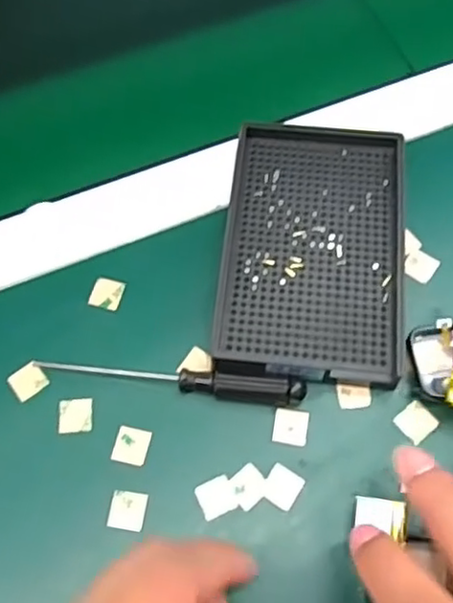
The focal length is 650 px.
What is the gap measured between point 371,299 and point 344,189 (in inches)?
2.52

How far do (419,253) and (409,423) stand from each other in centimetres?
9.1

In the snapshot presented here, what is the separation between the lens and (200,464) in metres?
0.309

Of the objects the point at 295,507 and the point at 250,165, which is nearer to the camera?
the point at 295,507

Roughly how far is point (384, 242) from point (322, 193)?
42mm

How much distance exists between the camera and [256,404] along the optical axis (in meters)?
0.319

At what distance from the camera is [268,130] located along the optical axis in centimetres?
36.0

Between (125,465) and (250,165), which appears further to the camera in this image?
(250,165)

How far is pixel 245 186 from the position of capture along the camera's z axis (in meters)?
0.348

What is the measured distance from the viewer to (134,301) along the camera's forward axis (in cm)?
34.2

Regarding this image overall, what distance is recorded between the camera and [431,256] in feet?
1.132

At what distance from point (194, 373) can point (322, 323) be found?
0.219 feet

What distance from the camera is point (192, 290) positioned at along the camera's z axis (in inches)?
13.32

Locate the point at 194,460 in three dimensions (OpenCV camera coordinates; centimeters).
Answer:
(-1.5, 7.4, 31.0)

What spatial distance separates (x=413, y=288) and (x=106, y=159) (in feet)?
0.915

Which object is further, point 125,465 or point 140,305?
point 140,305

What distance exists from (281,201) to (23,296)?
0.145 meters

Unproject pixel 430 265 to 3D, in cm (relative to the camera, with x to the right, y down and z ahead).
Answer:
(10.7, -1.9, 34.3)

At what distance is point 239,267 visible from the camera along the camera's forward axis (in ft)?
1.087

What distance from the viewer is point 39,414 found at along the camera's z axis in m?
0.322

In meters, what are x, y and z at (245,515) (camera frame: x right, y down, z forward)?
(0.009, 0.096, 0.301)
